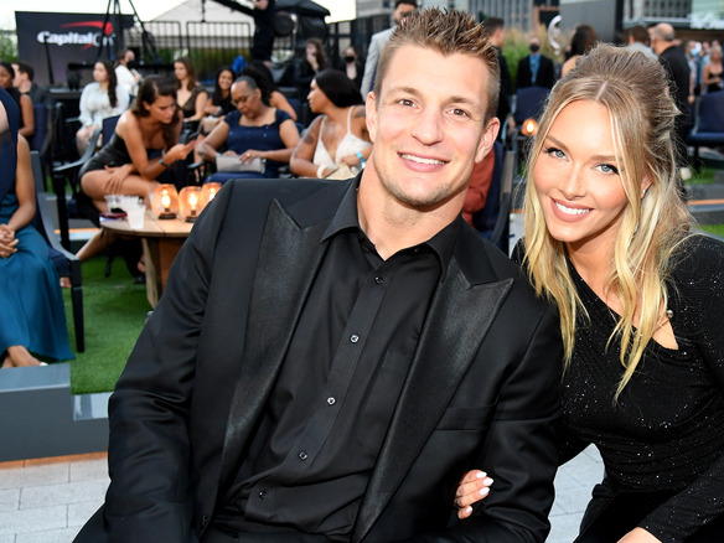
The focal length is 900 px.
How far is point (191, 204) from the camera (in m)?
5.293
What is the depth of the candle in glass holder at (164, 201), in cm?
548.0
